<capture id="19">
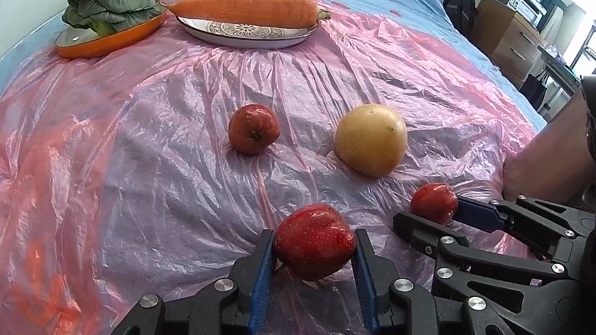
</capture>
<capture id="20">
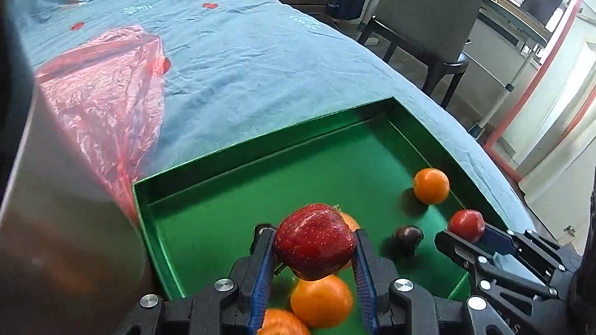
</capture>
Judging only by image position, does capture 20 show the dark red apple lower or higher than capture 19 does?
lower
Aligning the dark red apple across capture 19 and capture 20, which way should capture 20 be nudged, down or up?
up
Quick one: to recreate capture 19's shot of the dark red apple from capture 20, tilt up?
no
